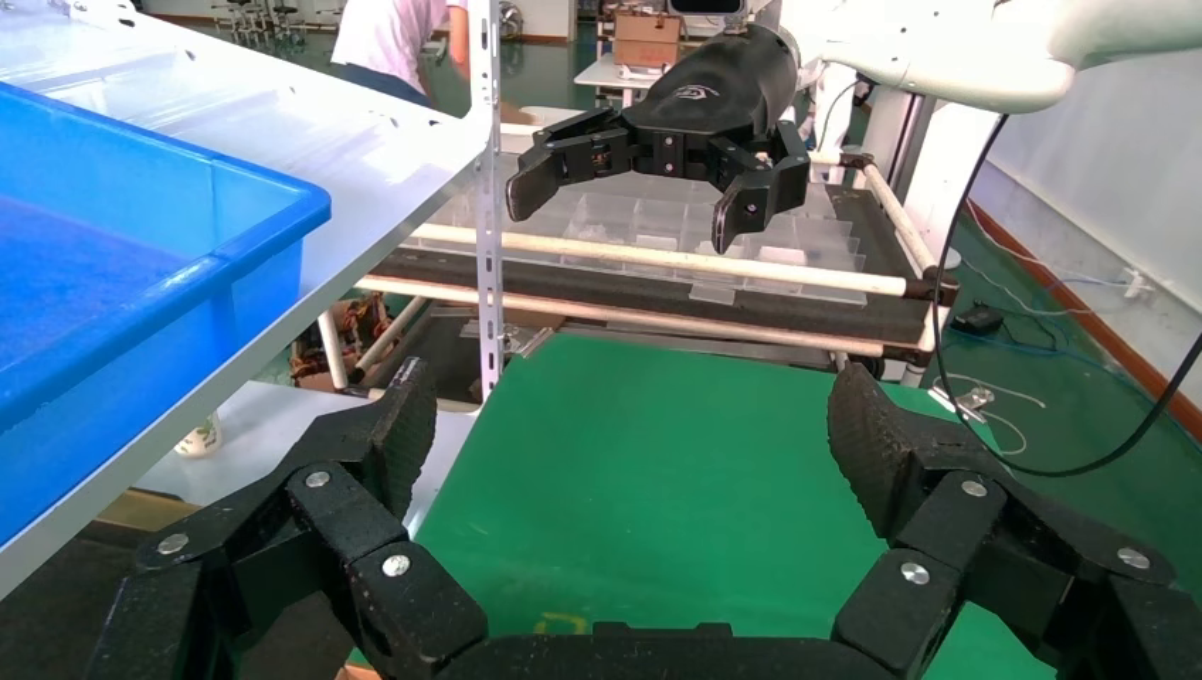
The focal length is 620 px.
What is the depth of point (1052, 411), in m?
2.017
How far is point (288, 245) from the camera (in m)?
0.304
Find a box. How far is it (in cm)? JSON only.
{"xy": [644, 31], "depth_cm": 318.9}
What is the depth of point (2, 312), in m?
0.309
